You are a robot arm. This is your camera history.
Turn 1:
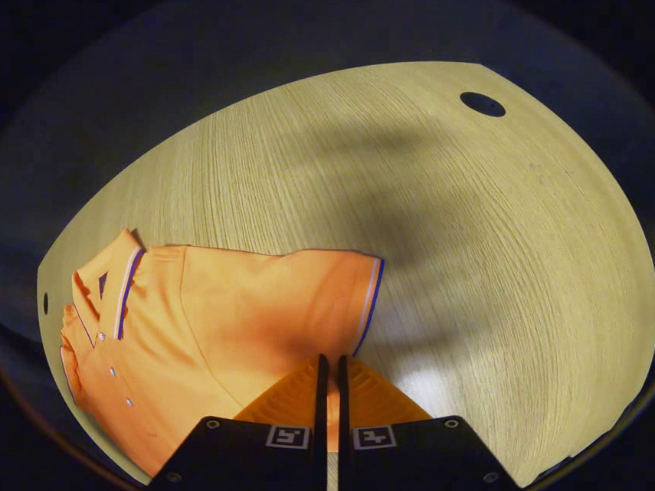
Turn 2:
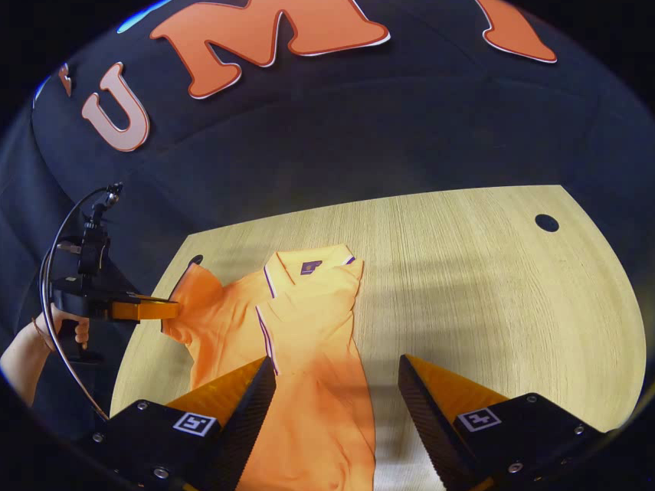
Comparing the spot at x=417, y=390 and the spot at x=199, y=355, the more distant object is the spot at x=199, y=355.
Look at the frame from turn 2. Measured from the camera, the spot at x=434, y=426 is 6.6 centimeters away.
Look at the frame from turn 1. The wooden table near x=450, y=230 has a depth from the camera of 13.6 centimeters.
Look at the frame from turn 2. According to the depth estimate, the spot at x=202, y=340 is 36.1 centimeters from the camera.
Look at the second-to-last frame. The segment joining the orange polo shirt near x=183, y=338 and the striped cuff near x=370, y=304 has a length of 12.5 centimeters.
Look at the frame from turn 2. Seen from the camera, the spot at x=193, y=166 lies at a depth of 48.1 centimeters.
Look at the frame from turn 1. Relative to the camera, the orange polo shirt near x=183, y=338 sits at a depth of 13.3 centimeters.
